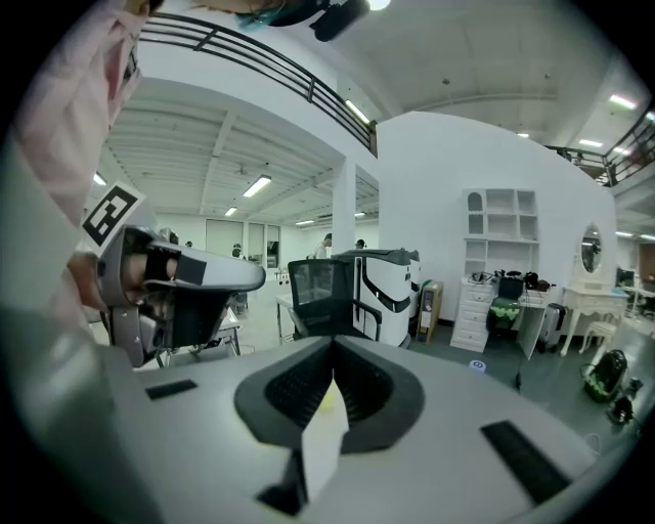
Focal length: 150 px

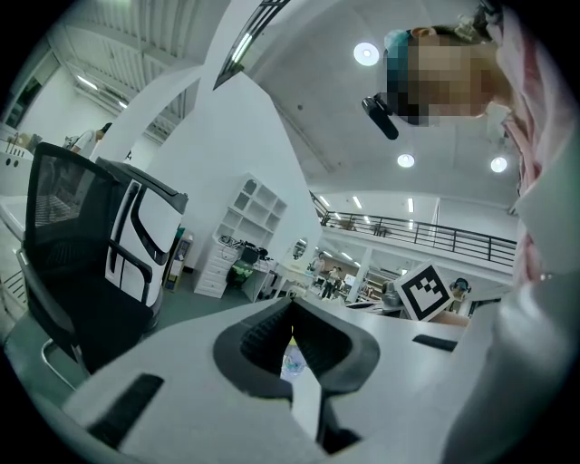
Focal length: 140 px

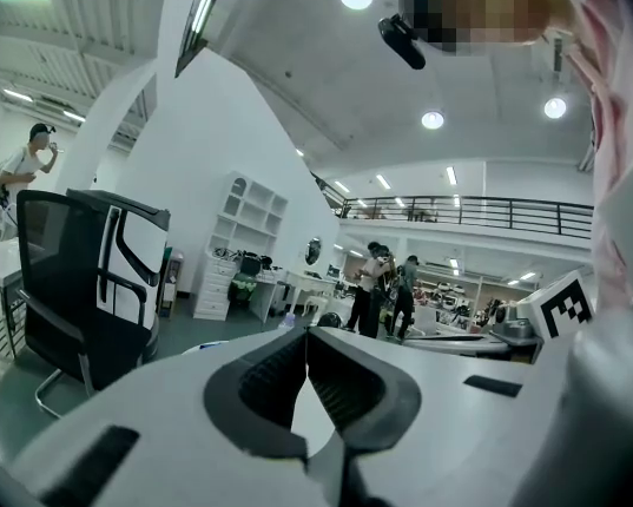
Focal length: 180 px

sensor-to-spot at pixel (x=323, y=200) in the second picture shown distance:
7.34 meters.
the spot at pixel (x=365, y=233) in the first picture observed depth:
5.16 meters.
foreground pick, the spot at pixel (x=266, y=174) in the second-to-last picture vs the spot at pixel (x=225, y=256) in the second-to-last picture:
The spot at pixel (x=225, y=256) in the second-to-last picture.
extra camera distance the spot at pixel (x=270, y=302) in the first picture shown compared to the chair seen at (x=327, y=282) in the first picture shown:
2.33 meters.
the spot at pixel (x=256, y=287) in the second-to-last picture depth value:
2.18 meters.
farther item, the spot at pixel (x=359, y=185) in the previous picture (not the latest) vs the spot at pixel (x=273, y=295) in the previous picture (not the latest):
The spot at pixel (x=359, y=185) in the previous picture (not the latest).
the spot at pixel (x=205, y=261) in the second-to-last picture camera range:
1.59 meters.
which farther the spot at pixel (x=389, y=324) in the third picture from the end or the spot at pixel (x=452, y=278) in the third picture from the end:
The spot at pixel (x=452, y=278) in the third picture from the end.
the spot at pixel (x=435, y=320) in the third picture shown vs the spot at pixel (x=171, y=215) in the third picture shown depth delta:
0.67 meters.
